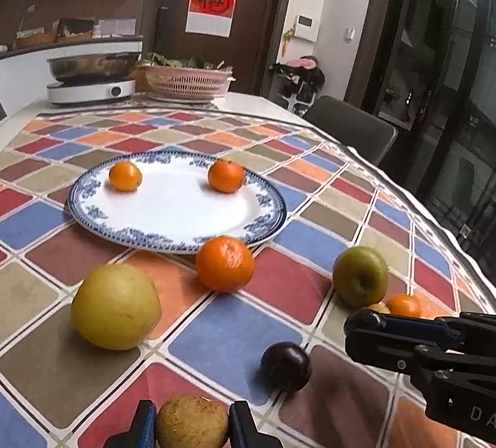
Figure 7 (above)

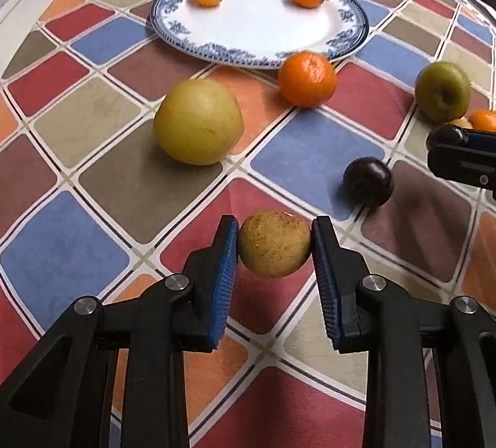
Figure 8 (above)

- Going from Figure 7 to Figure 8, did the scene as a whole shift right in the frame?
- Yes.
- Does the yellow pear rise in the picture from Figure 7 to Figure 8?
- Yes.
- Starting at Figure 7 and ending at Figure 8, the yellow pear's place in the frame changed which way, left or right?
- Right.
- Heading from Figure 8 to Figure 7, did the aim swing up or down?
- Up.
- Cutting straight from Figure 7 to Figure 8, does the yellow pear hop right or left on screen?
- Right.
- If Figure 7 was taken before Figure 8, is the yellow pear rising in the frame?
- Yes.
